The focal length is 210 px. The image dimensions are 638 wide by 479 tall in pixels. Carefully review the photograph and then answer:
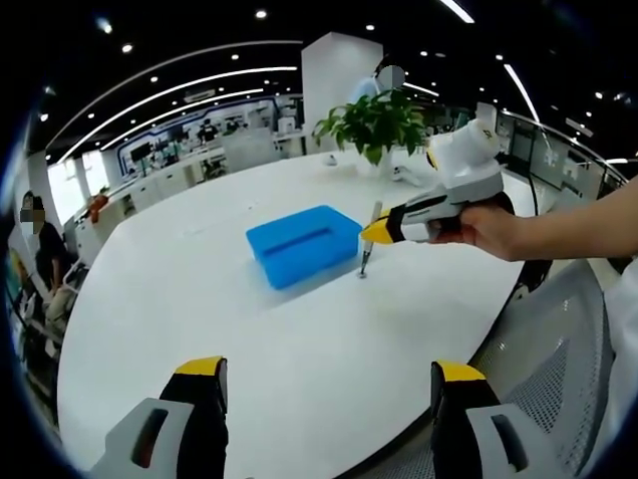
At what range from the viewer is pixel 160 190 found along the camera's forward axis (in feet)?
6.550

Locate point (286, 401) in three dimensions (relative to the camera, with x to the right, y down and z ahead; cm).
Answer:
(-3.6, 16.4, 16.9)

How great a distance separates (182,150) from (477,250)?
227.30 inches

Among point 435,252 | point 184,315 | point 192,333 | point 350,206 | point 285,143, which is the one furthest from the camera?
point 285,143

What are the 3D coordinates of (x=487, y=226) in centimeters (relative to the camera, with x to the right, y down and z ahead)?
(16.5, -1.7, 16.2)

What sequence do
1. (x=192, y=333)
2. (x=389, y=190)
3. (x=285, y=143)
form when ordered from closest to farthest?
(x=192, y=333) < (x=389, y=190) < (x=285, y=143)

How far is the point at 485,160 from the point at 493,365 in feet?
0.776

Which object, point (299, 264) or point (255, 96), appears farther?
point (255, 96)

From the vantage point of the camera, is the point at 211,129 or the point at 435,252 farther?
the point at 211,129

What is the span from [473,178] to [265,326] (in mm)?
289

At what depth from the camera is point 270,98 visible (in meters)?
4.588

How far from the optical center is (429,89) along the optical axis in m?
3.721

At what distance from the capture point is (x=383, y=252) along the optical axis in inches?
14.33

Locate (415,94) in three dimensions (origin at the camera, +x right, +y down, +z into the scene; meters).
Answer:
(2.328, -3.708, 4.004)

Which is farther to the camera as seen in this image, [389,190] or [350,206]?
[389,190]

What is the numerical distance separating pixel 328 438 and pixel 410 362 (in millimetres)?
123

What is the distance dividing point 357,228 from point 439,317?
189mm

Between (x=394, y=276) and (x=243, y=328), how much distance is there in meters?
0.235

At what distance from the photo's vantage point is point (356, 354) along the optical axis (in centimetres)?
21.0

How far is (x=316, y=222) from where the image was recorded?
1.380 ft

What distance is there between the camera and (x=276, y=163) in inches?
41.84

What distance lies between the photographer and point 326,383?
0.606 ft

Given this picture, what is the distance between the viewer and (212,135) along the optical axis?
4408 mm
